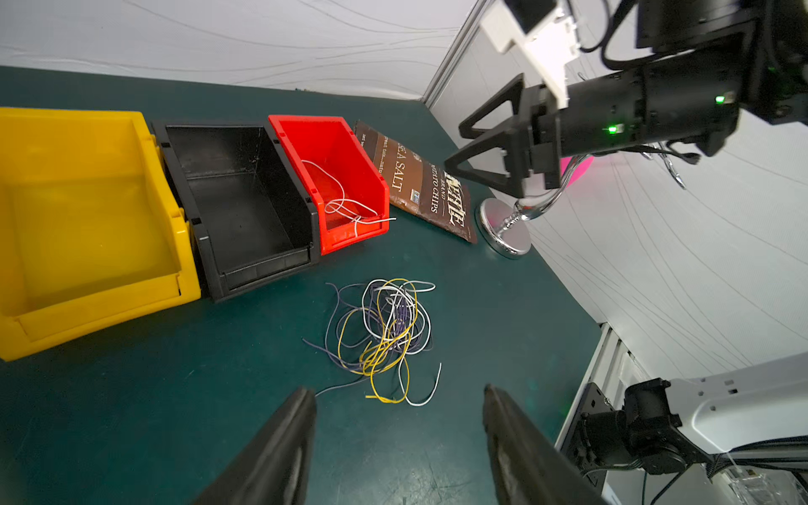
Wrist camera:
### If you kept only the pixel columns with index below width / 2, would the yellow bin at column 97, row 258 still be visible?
yes

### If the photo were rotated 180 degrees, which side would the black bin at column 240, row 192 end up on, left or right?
right

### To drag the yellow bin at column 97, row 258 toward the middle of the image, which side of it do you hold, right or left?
right

